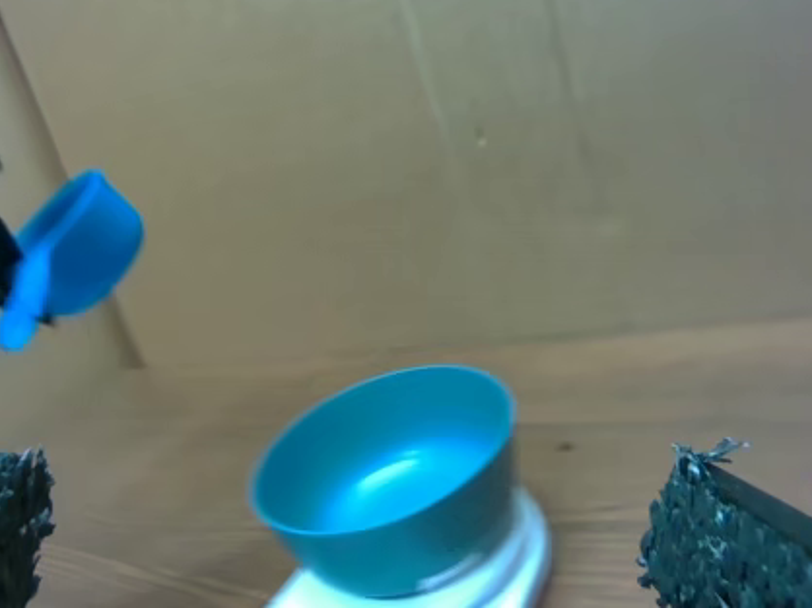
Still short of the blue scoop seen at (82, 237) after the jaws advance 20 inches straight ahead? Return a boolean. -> false
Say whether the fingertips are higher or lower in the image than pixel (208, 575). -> higher
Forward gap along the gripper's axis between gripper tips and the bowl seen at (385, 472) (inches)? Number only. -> 10.6
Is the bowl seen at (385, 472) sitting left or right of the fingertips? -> right
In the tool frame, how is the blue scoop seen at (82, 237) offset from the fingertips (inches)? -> left 6.1, down 2.5, forward 9.8
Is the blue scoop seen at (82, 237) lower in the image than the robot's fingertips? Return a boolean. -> false
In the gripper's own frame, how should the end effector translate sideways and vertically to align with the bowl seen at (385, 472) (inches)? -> right 0.6, down 10.0
